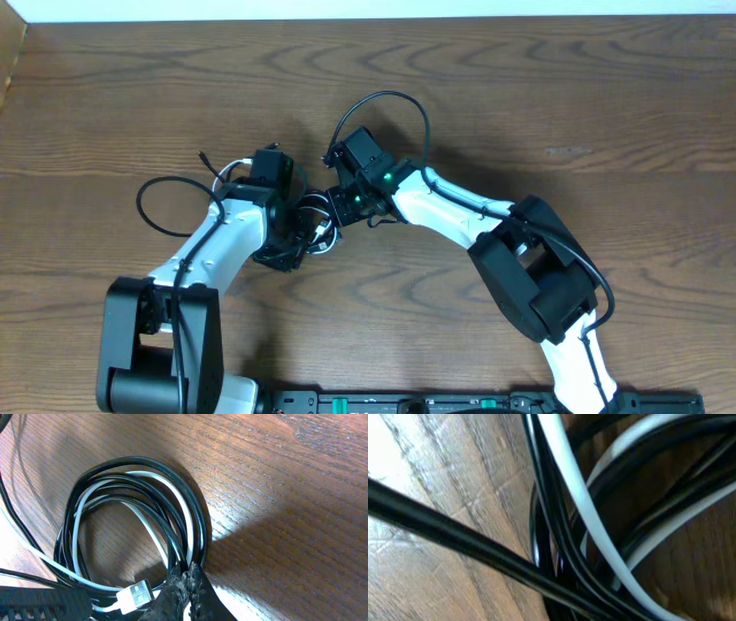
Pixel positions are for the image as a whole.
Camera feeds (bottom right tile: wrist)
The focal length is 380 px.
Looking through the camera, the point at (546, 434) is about 7.1cm away.
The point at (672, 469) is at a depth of 8.3cm.
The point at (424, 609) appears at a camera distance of 10.7cm.
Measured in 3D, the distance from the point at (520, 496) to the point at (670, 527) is 3.5cm.
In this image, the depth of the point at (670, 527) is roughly 8.4cm.
